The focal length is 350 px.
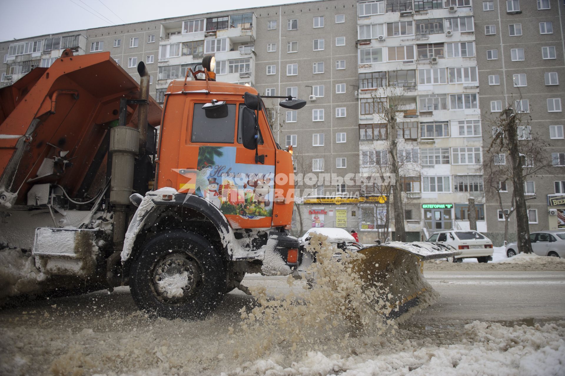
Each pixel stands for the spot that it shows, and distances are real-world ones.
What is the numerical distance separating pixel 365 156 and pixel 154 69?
2909 cm

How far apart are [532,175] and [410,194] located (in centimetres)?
1165

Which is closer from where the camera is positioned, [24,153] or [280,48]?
[24,153]

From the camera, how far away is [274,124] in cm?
1673

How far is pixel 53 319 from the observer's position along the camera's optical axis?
4.25 m

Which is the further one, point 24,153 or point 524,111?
point 524,111

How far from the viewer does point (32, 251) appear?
14.2 ft

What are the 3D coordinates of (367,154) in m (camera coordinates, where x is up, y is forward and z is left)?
(3.27, 34.06, -8.28)

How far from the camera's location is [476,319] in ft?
14.3

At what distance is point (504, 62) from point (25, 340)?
46369mm

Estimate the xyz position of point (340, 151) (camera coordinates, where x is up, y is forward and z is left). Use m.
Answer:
(4.07, 38.97, -6.49)

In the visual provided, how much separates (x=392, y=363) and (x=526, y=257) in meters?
14.7

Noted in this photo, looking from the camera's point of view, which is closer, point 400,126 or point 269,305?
point 269,305

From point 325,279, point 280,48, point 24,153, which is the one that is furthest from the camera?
point 280,48

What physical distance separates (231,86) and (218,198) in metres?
1.53

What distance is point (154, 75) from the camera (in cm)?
4375

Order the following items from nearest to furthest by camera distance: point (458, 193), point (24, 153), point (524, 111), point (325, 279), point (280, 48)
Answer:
point (325, 279)
point (24, 153)
point (524, 111)
point (458, 193)
point (280, 48)

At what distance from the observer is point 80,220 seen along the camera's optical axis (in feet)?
15.9

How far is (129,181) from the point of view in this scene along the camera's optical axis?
468cm

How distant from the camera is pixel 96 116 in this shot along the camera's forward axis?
5.28m

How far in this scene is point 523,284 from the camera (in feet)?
23.8

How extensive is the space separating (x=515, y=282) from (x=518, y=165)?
38.9 feet

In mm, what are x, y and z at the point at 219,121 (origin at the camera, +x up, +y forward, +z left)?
(853, 4500, 817)
